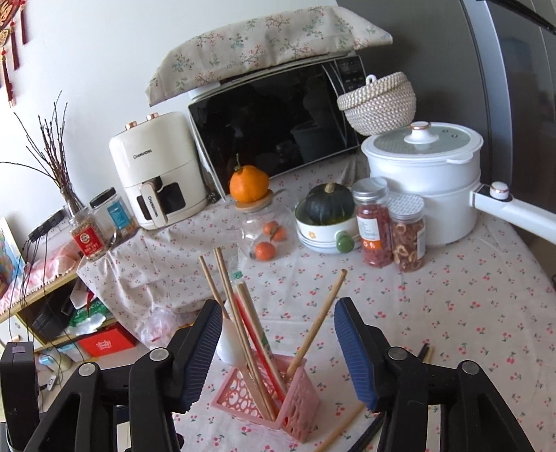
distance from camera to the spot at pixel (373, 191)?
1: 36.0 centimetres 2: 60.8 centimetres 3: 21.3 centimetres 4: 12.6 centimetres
1
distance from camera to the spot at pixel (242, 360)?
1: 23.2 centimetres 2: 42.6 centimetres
1
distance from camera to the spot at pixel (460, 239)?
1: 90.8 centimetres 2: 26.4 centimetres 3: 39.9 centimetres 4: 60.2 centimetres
3
